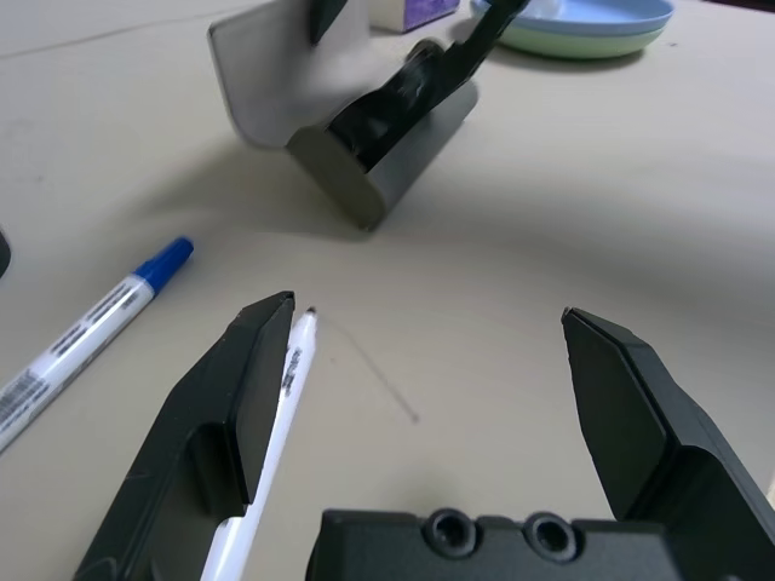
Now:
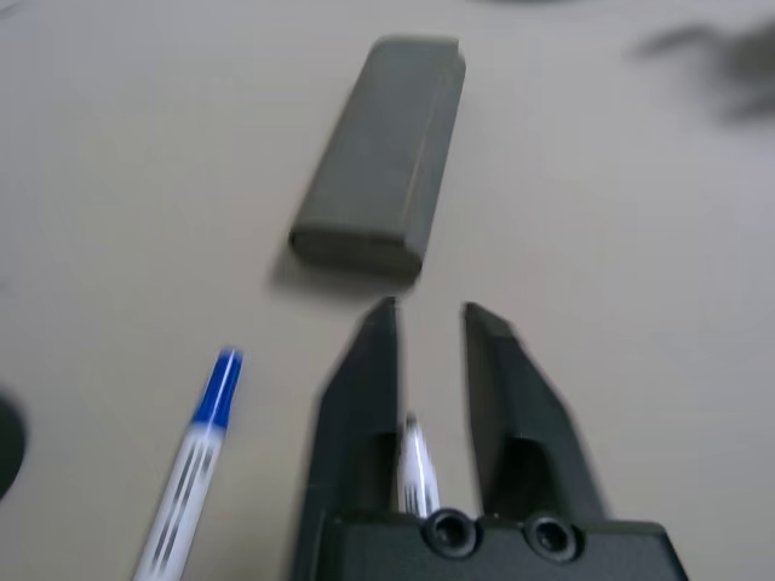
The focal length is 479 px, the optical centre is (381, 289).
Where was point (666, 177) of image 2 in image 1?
[627, 193]
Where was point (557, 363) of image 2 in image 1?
[473, 299]
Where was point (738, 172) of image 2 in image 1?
[697, 200]
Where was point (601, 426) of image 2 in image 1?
[496, 350]
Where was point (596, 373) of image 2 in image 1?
[506, 312]
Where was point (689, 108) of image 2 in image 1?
[667, 152]
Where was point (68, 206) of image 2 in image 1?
[117, 143]
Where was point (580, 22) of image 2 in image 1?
[589, 88]
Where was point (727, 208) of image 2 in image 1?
[677, 222]
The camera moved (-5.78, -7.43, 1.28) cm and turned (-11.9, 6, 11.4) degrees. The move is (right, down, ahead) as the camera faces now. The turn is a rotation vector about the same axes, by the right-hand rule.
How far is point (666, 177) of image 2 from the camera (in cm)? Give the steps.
In image 1: (627, 193)
Lens distortion: small
With the camera's turn undone = (627, 193) rotated by (11.9, -6, -11.4) degrees = (548, 46)
Shift in y = 46 - 177 = -131 px
Pixels from centre = 46 - 289 = -243 px
Depth = (focal length * move down - pixels from centre * move ahead) / shift = (479 * (-7.43) - (-243) * 1.28) / (-131) = (-3558.97 - (-311.04)) / (-131) = -3247.93 / (-131) = 24.8 cm
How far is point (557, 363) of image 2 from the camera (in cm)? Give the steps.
In image 1: (473, 299)
Lens distortion: small
With the camera's turn undone = (473, 299) rotated by (11.9, -6, -11.4) degrees = (414, 186)
Shift in y = 186 - 363 = -177 px
Pixels from centre = 186 - 289 = -103 px
Depth = (focal length * move down - pixels from centre * move ahead) / shift = (479 * (-7.43) - (-103) * 1.28) / (-177) = (-3558.97 - (-131.84)) / (-177) = -3427.13 / (-177) = 19.4 cm
